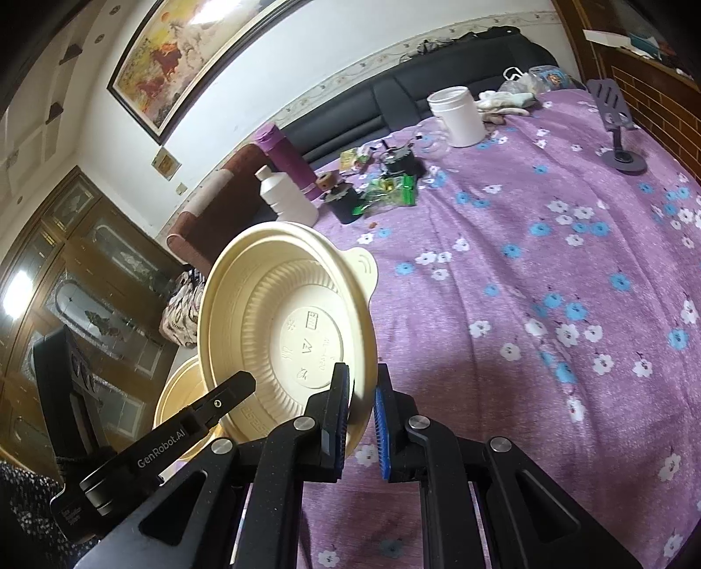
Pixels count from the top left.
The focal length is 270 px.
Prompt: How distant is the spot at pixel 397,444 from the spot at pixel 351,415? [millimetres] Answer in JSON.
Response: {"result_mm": 36}

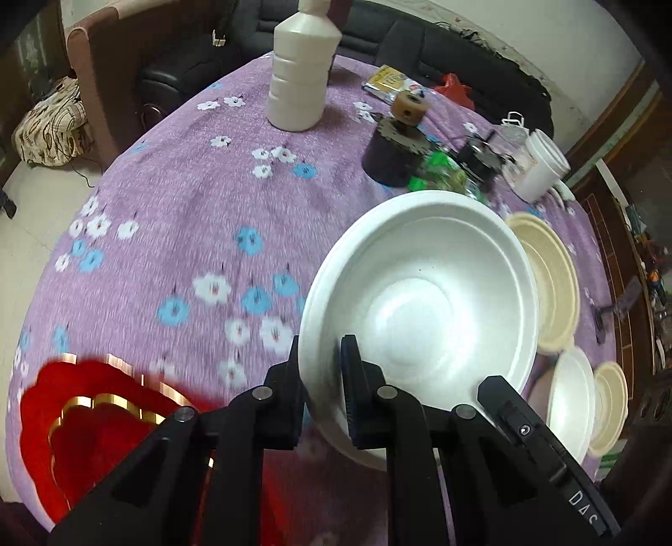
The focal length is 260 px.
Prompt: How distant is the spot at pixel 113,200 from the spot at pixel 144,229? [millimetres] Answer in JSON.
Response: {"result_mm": 55}

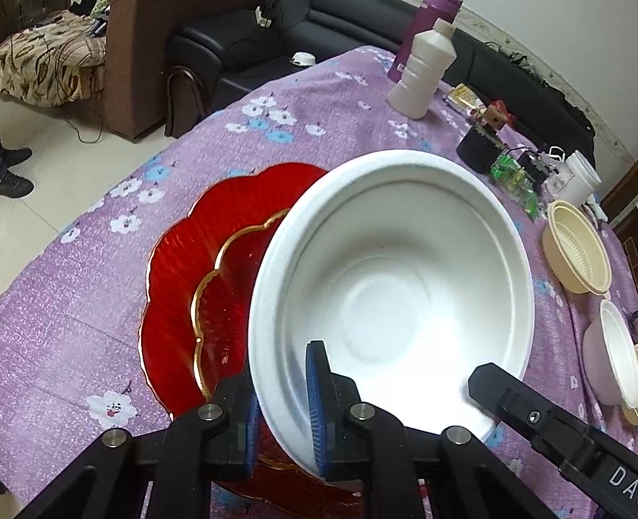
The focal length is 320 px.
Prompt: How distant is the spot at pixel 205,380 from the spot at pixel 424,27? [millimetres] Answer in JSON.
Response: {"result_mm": 582}

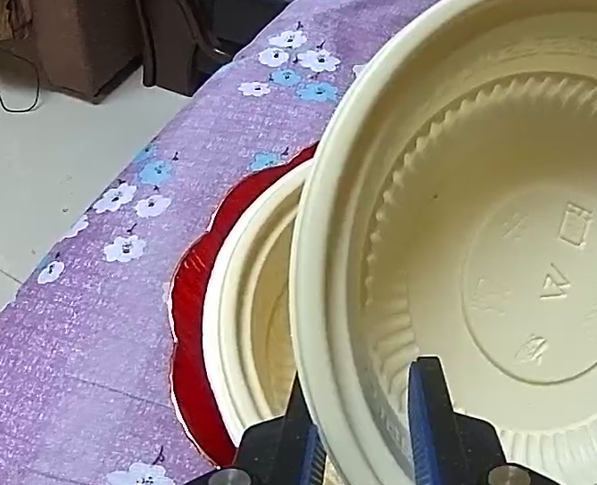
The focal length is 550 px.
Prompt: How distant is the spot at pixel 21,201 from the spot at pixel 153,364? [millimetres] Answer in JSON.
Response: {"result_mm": 1244}

